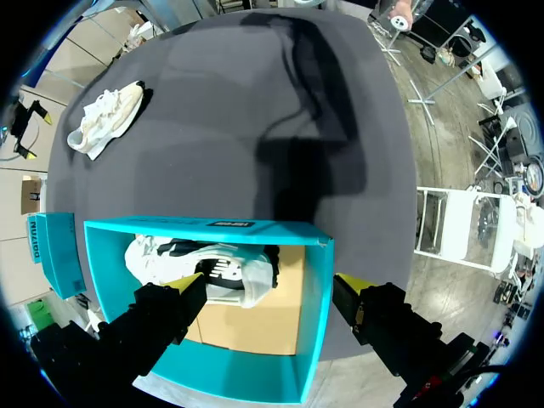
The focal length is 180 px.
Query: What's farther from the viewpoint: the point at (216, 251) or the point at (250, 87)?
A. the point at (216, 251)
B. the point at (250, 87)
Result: B
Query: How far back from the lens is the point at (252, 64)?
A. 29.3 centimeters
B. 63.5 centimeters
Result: A
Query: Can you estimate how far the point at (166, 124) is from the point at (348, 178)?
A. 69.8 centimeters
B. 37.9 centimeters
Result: B
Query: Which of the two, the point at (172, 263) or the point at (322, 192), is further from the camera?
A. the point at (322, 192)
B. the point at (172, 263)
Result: A
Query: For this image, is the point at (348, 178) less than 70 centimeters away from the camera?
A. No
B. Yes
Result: B
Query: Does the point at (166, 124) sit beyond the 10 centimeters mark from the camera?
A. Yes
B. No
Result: A
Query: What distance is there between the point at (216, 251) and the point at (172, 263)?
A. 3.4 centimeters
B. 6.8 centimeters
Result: B
